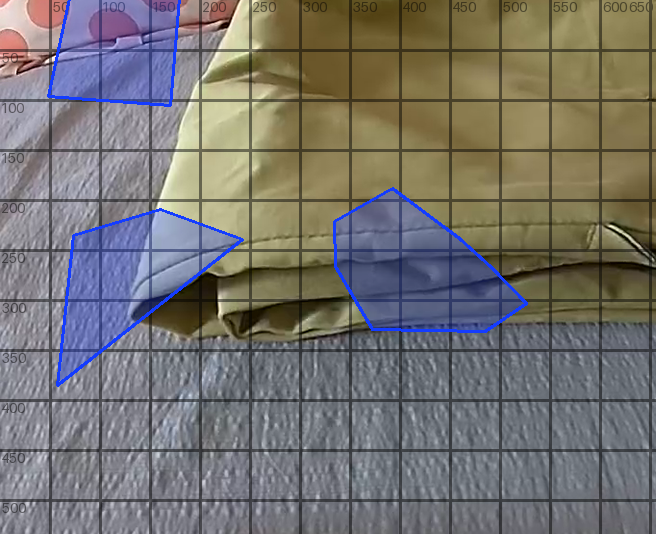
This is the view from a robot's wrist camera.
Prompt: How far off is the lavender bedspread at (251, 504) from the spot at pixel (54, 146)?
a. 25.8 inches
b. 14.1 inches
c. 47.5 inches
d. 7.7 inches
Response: d.

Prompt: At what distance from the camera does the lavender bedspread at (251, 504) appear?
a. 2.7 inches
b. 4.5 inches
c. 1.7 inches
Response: b.

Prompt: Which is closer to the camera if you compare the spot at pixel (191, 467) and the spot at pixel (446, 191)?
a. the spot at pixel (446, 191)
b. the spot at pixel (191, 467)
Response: b.

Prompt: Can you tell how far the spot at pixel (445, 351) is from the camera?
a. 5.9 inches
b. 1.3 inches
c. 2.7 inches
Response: a.

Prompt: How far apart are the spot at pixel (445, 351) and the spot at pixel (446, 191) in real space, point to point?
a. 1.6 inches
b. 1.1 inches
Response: a.

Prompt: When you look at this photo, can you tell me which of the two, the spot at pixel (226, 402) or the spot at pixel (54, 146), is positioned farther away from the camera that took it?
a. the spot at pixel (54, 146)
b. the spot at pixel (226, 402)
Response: a.

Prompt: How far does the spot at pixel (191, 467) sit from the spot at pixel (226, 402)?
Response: 0.7 inches

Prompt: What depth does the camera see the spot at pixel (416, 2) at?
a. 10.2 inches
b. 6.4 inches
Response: a.

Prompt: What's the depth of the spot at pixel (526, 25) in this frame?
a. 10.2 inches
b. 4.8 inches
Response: a.

